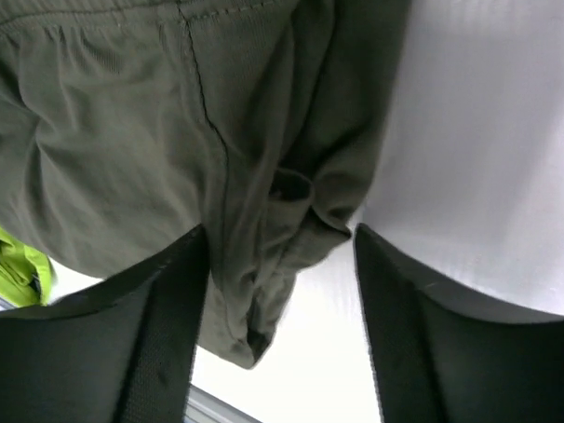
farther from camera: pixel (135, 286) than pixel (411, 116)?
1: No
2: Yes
1
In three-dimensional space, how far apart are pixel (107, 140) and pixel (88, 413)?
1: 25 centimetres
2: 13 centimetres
2
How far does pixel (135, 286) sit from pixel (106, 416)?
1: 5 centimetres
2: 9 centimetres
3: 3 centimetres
3
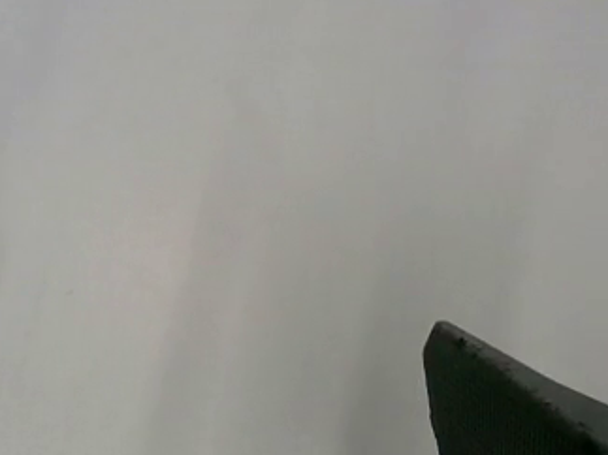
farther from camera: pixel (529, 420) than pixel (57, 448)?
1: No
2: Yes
1
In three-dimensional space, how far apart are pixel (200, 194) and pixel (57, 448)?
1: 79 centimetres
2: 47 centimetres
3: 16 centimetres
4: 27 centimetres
3
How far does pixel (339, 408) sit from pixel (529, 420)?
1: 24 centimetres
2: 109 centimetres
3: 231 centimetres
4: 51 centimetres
1
